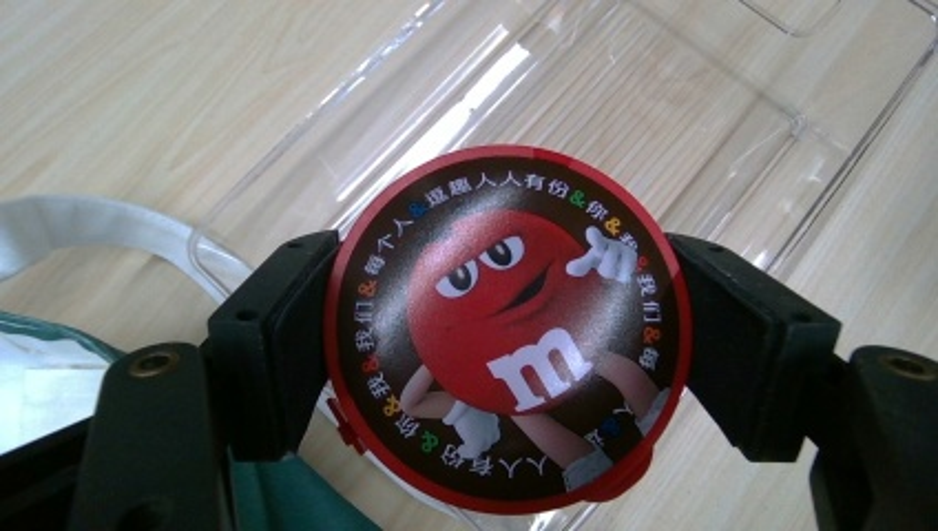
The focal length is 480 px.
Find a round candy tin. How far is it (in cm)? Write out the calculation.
Position in the image: (509, 308)
Edge pixels: (326, 329), (689, 329)
Size in pixels = 689 - 326 = 363 px
Real size ≈ 6.3 cm
Distance from the camera = focal length × real size / size in pixels = 480 × 6.3 / 363 = 8.3 cm
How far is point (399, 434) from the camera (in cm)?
7.8
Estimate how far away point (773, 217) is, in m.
0.249
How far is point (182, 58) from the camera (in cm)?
26.6
